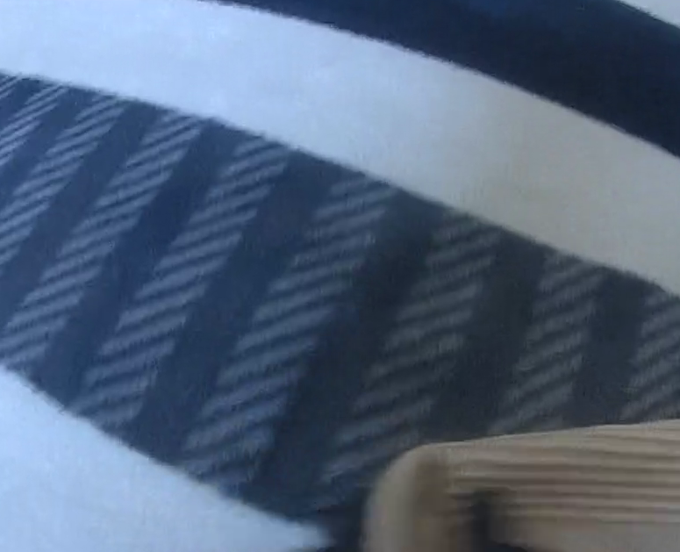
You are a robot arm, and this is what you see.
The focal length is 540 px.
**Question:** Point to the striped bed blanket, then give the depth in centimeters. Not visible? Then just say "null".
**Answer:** 254,109, 16.0 cm

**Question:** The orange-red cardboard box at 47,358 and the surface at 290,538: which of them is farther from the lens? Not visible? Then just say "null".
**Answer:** null

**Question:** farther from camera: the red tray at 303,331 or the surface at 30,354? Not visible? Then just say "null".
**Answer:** null

